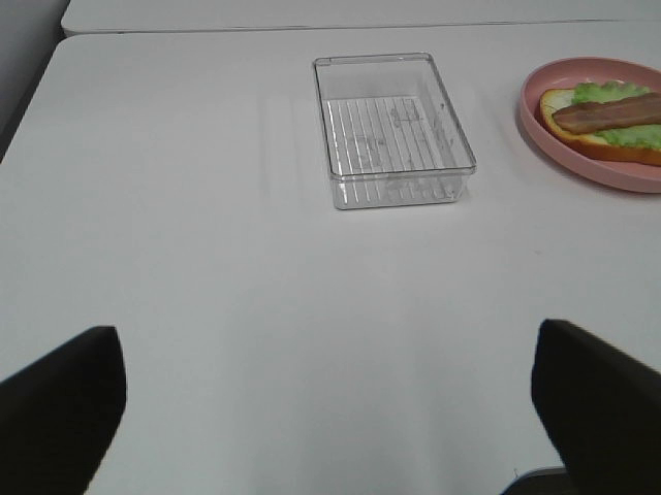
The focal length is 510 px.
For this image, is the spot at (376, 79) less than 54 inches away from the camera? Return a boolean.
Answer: True
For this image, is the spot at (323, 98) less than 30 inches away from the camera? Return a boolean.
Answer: True
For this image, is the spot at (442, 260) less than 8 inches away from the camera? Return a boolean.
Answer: False
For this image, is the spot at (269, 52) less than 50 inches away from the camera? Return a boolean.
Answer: True
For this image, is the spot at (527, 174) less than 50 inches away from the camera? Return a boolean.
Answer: True
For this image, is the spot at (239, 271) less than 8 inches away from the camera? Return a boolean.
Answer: False
